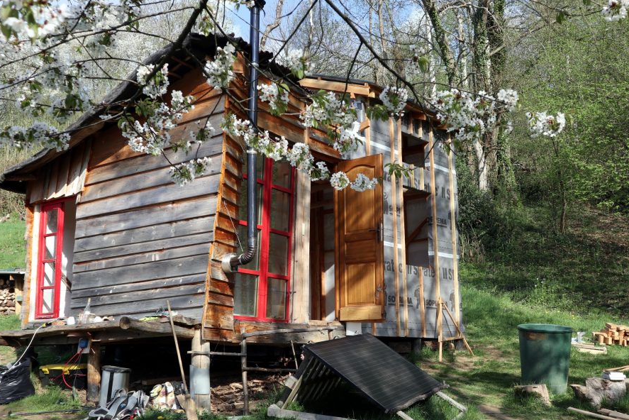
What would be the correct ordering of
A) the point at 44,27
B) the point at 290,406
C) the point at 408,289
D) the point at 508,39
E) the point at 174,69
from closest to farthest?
the point at 44,27 → the point at 290,406 → the point at 174,69 → the point at 408,289 → the point at 508,39

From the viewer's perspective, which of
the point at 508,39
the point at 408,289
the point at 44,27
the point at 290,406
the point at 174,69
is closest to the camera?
the point at 44,27

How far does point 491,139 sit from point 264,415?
16258 millimetres

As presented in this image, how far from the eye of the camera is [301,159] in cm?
506

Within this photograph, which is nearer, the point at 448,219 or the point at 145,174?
the point at 145,174

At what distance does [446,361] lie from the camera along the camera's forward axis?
30.8 ft

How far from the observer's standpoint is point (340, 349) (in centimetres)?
624

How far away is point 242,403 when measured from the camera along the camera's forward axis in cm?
687

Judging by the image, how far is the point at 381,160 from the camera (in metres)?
8.50

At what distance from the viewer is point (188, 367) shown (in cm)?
832

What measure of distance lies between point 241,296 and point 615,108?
1260cm

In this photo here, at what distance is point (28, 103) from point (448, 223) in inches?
320

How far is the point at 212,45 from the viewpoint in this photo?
695 cm

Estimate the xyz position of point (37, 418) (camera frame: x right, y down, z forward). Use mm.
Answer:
(-2900, 2185, 6367)

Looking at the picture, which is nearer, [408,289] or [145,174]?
[145,174]

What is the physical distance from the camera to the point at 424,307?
962 cm

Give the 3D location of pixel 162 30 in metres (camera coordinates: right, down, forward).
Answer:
(-5.64, -6.66, 22.62)

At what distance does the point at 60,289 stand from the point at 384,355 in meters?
5.67

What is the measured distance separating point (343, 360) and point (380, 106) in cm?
314

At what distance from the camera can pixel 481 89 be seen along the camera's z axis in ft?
59.4

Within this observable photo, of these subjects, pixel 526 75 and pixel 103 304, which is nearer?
pixel 103 304

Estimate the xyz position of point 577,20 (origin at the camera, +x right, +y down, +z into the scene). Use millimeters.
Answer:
(8639, -6228, 19748)

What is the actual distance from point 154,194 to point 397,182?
12.5 feet
